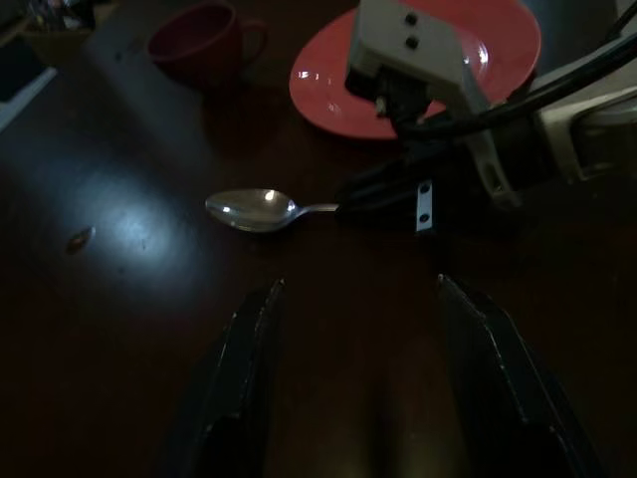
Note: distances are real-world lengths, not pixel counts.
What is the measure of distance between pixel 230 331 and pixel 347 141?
0.963 feet

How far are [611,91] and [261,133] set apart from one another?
11.32 inches

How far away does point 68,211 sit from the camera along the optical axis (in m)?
0.392

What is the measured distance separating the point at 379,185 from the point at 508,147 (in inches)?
3.18

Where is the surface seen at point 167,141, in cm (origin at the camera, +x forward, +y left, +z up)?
(42.5, 16.0, 10.0)

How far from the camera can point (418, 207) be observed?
0.740 feet

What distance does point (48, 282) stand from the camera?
0.343 m

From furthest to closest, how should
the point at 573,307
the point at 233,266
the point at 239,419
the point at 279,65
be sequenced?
the point at 279,65 → the point at 233,266 → the point at 573,307 → the point at 239,419

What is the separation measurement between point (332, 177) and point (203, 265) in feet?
0.402

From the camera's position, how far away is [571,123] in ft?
0.596

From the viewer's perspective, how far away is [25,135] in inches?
19.89

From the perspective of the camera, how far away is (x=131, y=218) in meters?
0.365

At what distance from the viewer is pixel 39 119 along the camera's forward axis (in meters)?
0.525

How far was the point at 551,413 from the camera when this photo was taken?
2.52 inches

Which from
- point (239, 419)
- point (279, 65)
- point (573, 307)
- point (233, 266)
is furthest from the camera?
point (279, 65)

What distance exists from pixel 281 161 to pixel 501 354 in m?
0.308

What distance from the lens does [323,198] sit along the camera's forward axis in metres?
0.320

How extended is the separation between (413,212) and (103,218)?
0.285m

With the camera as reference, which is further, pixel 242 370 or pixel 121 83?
pixel 121 83

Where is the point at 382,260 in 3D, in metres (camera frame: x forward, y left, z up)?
(0.273, -0.041, -0.015)

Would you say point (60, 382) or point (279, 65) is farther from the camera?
point (279, 65)

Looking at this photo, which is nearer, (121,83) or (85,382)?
(85,382)

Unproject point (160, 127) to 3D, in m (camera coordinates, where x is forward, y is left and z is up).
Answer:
(0.443, 0.174, 0.120)
